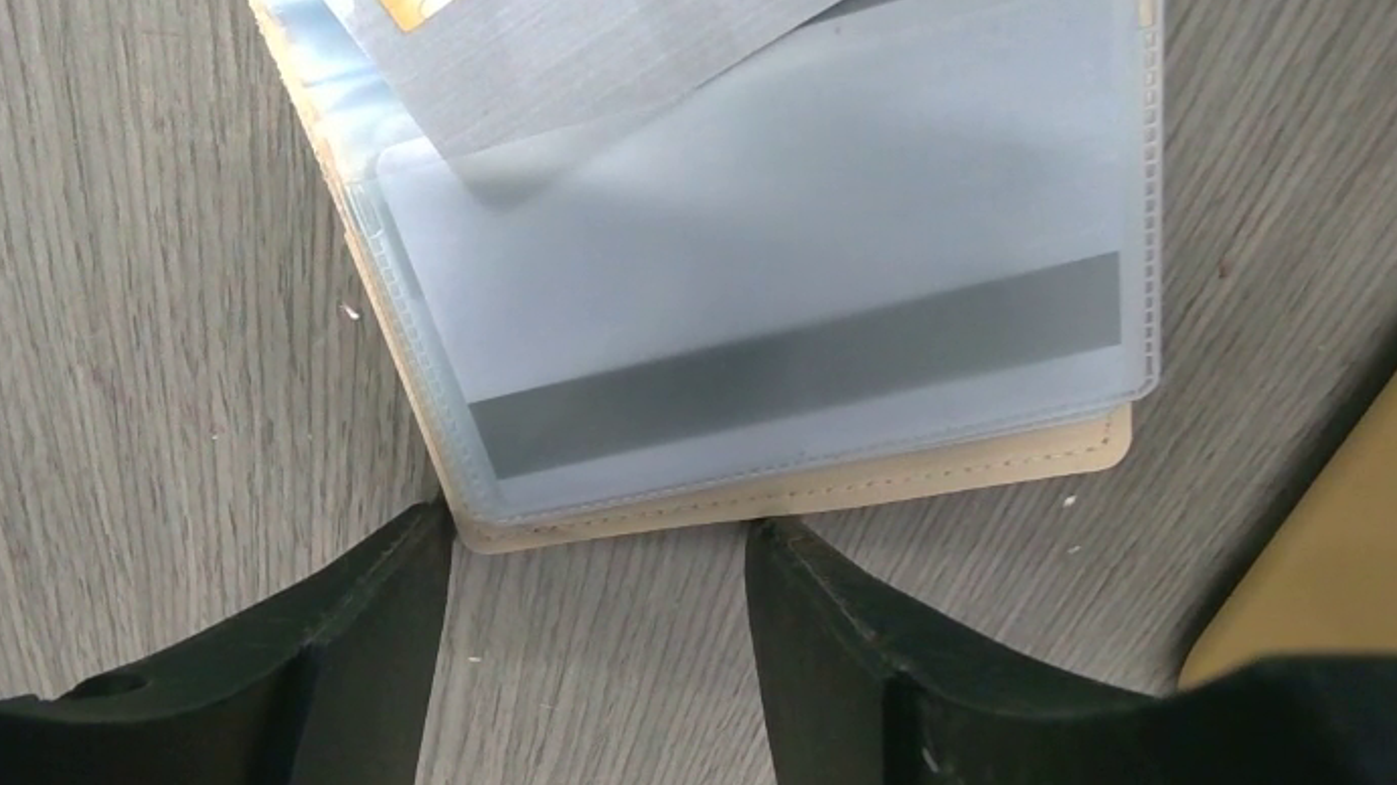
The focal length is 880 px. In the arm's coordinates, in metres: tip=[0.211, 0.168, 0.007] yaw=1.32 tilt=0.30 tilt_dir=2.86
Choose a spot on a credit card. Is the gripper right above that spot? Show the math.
Credit card: at (632, 11)
Spot straight below the gripper: (591, 521)
Error right in the image ≈ 0.005 m
Error up in the image ≈ 0.082 m
Image right, in the arm's axes = (cos(yaw), sin(yaw)) = (cos(1.32), sin(1.32)) = (0.248, 0.969)
Image up, in the arm's axes = (-sin(yaw), cos(yaw)) = (-0.969, 0.248)
Move = error right · image right + error up · image up = 0.005 · (0.248, 0.969) + 0.082 · (-0.969, 0.248) = (-0.078, 0.025) m
Goal = tip + move = (0.211, 0.168) + (-0.078, 0.025) = (0.133, 0.193) m
Length of the move = √((-0.078)² + 0.025²) = 0.082 m
Lined up (within 0.02 m)? 0.082 ≥ 0.02, so no
